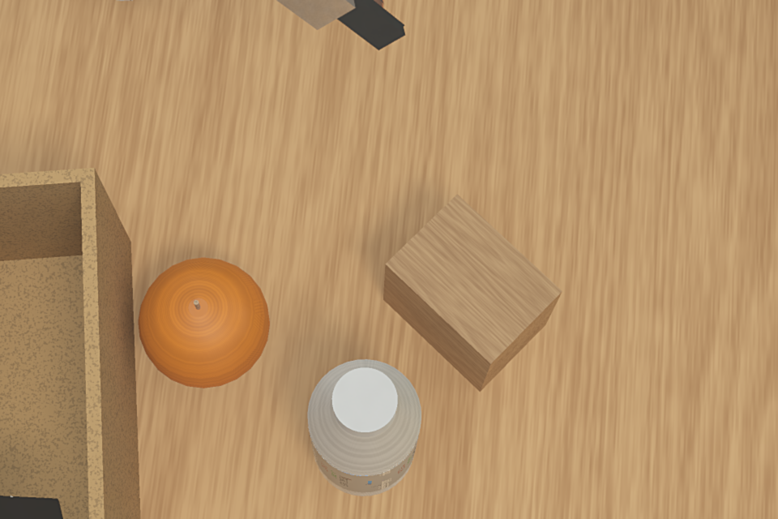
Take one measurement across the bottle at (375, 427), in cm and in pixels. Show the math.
Physical span ≈ 5.3 cm
Edges: (309, 427), (420, 427)
Span in pixels = 420 - 309 = 111 px
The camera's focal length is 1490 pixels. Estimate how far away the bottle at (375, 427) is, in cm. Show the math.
Depth = focal length * physical span / span in pixels = 1490 * 5.3 / 111 = 71.1 cm
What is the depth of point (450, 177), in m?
0.84
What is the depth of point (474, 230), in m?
0.76
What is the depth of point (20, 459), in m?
0.79
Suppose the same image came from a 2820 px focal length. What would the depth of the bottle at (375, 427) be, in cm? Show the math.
Depth = focal length * physical span / span in pixels = 2820 * 5.3 / 111 = 134.6 cm
